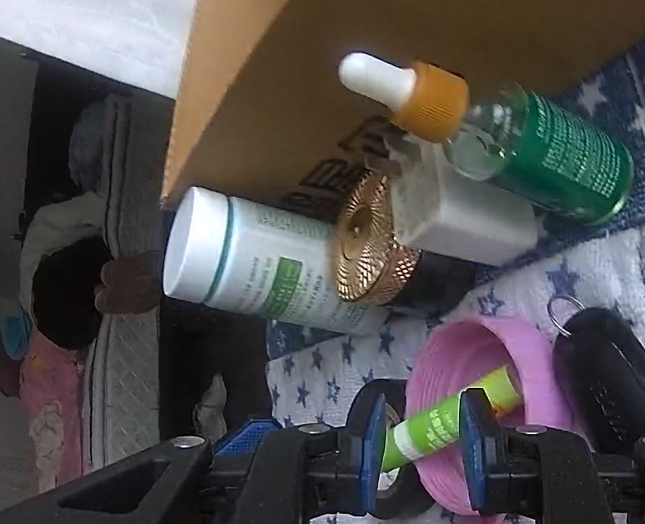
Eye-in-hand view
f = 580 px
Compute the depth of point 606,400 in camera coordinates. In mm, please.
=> 147 millimetres from the camera.
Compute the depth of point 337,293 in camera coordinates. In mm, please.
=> 268 millimetres from the camera.
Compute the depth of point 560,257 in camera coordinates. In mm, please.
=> 189 millimetres from the camera.
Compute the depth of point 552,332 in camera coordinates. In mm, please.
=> 187 millimetres from the camera.
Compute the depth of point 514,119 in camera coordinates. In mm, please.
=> 152 millimetres from the camera.
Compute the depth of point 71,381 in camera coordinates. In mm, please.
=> 2049 millimetres from the camera.
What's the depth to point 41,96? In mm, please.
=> It's 2258 millimetres away.
